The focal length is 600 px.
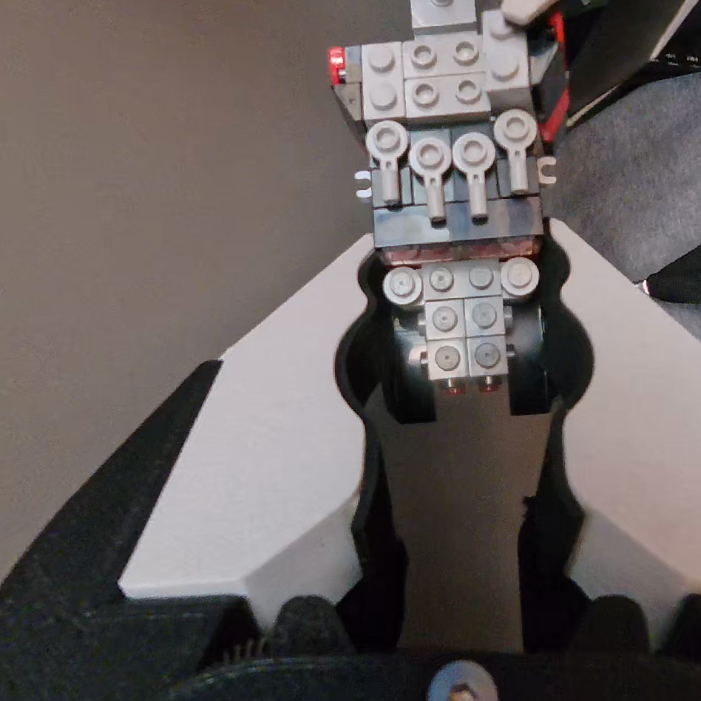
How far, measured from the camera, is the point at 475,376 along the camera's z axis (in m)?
0.113

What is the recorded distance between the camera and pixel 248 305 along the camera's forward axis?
0.468ft

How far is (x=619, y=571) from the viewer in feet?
0.211

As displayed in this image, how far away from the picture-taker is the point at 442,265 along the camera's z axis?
0.370 ft

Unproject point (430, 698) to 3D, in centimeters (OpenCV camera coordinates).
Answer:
(0.8, 2.9, 5.4)

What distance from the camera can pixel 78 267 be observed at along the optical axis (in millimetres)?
114

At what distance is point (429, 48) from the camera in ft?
0.333

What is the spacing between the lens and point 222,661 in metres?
0.066

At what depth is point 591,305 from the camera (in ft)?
0.320

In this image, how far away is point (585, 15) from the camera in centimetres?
26.3
